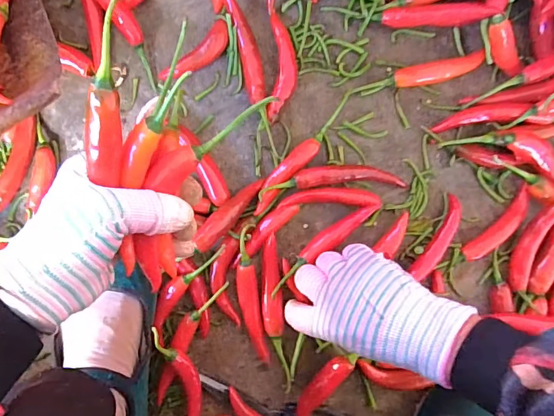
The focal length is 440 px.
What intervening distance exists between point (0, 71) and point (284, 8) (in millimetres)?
252

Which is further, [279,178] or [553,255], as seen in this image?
[553,255]

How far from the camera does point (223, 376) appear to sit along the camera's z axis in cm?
43.3

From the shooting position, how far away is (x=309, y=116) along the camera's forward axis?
1.409ft

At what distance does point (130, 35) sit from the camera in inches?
14.99

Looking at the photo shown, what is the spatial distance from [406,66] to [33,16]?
1.081 ft

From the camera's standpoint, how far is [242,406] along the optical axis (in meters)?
0.417

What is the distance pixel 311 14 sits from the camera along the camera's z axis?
424 mm

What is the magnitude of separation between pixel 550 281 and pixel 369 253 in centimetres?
20.3

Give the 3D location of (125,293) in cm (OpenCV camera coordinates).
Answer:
(-13.3, 7.4, 37.2)

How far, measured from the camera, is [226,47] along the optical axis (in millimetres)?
407

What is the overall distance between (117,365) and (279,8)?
0.348 m

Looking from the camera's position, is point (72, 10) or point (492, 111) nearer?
point (72, 10)

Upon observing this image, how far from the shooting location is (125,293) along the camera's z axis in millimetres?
372

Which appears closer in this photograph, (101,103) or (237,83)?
(101,103)

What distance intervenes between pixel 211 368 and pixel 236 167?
20.1 cm

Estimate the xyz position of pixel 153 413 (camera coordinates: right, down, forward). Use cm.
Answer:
(-12.2, 20.2, 41.7)

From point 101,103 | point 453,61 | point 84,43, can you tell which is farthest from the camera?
point 453,61

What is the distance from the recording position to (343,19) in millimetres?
427

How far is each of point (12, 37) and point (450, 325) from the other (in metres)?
0.401

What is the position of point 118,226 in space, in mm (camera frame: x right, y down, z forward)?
(-87, 10, 236)

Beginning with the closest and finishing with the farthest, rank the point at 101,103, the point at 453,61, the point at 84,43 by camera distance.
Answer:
the point at 101,103 < the point at 84,43 < the point at 453,61

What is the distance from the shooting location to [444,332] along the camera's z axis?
1.061ft
